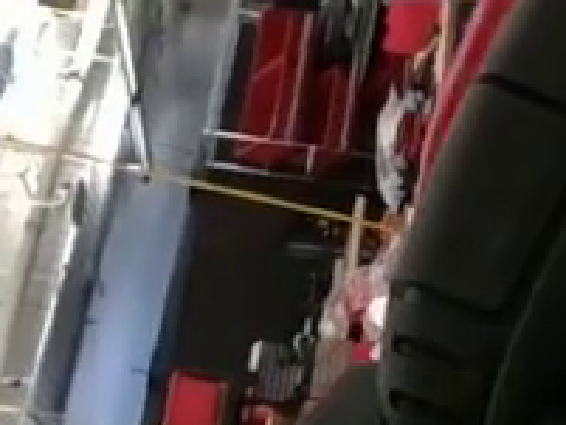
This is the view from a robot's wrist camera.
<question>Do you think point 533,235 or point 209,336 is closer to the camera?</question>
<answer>Point 533,235 is in front.</answer>
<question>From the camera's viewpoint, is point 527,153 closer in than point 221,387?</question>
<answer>Yes.</answer>
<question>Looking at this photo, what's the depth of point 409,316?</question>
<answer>I'd say 90 millimetres.</answer>
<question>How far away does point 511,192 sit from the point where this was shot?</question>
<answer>Its depth is about 86 millimetres.</answer>
